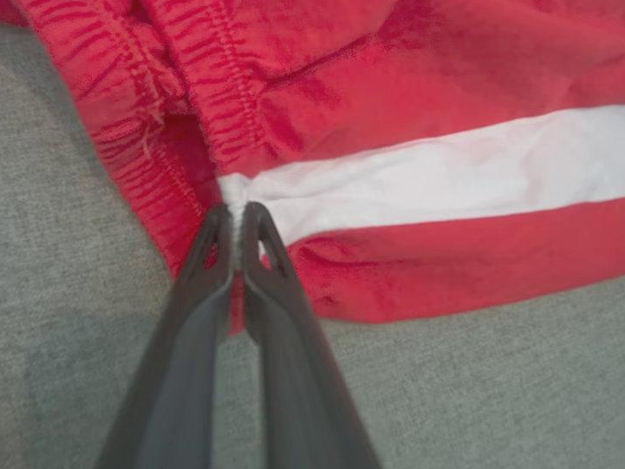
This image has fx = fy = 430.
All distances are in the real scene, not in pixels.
Between point [199, 266] and point [201, 22], what's the distance? Round it.
Answer:
roughly 0.06 meters
How far is point [330, 22] from where the picture was taken? Round it.
Answer:
It's roughly 0.11 meters from the lens.
How far into the scene is point [471, 296], counting from the camera? Round it.
Answer:
Maybe 0.15 meters.
Please report the distance between the lens and point [131, 34]. Round it.
Answer:
It's about 0.09 meters away.
Is point [199, 266] nearer the camera than point [269, 177], or is it the reverse?
Answer:
Point [199, 266] is the nearer one.
Taking 0.043 meters as the threshold, is point [35, 130] beyond it from the camera? Yes or no?
Answer:
Yes
Find the depth of point [201, 22]. Round it.
Answer:
Estimated at 0.10 meters.
